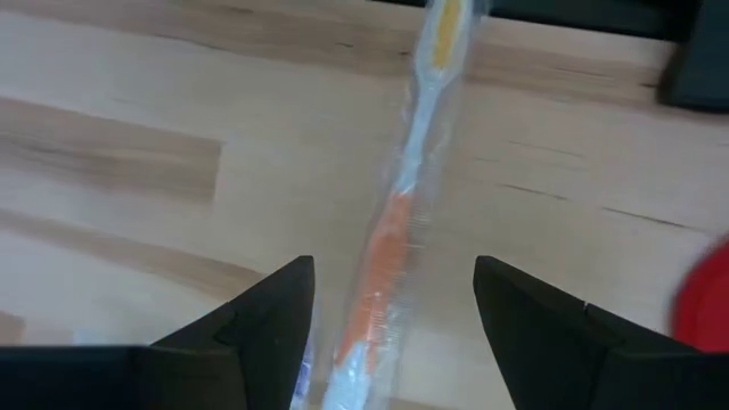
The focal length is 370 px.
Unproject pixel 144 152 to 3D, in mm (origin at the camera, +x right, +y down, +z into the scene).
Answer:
(-80, -20, 132)

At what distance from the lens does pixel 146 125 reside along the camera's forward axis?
0.431 feet

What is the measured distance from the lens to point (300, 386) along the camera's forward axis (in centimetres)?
13.1

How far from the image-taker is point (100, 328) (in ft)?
0.462

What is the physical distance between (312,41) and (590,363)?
0.374 feet

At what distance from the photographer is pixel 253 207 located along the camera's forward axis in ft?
0.419

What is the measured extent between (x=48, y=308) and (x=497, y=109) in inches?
7.17

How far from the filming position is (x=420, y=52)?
0.378 ft

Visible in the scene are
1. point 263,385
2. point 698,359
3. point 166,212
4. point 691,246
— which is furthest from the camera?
point 166,212

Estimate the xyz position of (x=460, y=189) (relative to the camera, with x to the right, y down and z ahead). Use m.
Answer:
(0.030, -0.006, 0.117)

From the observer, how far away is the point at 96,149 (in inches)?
5.32

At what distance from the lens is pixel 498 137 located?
114mm

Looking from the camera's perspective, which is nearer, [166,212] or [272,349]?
[272,349]

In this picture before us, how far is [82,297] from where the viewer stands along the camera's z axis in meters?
0.141

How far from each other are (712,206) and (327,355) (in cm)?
12.8

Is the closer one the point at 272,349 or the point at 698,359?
the point at 698,359

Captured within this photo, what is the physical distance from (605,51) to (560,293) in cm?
7.6
